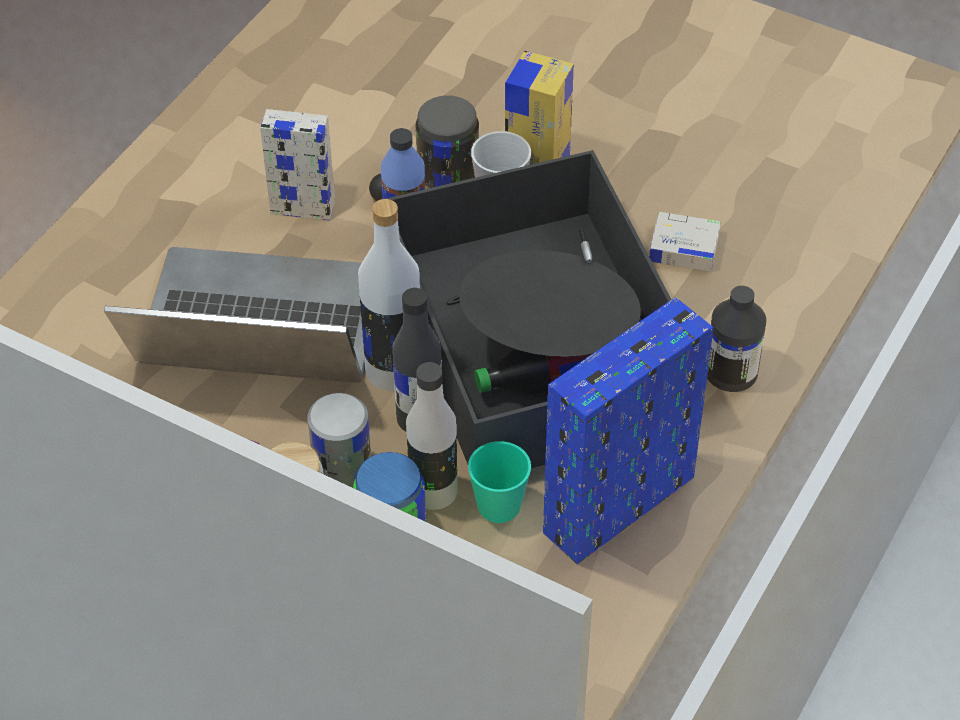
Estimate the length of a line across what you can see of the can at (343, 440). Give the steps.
Physical size ≈ 7.2 cm
Edges: (310, 443), (369, 438)
Apparent size = √((369 - 310)² + (443 - 438)²) = 59 px
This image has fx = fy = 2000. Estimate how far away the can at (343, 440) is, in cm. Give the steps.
Distance from the camera = focal length · physical size / apparent size = 2000 · 7.2 / 59 = 244.1 cm
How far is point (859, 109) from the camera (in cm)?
293.7
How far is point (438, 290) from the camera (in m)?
2.71
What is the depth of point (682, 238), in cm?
273.3
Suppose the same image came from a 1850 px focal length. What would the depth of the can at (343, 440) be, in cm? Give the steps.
Distance from the camera = focal length · physical size / apparent size = 1850 · 7.2 / 59 = 225.8 cm
